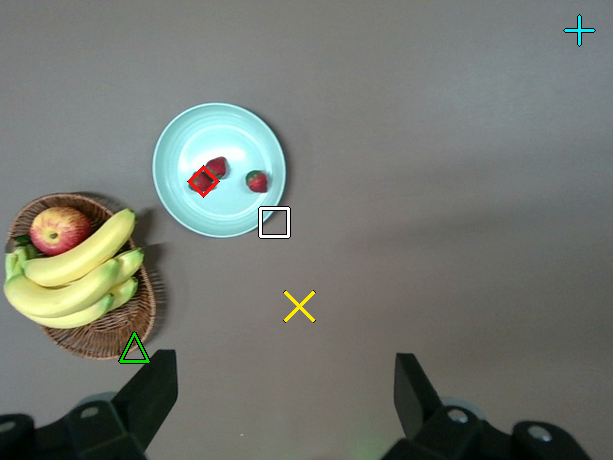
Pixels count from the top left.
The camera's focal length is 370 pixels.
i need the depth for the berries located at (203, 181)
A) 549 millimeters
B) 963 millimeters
A

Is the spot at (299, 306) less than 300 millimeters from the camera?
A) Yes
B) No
B

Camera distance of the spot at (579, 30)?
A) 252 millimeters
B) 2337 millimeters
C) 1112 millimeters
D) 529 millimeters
D

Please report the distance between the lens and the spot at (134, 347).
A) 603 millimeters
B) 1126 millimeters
A

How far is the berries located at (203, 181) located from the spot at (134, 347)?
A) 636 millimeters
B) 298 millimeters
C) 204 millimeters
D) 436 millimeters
B

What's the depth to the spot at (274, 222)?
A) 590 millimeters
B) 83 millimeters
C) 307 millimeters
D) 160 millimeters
A

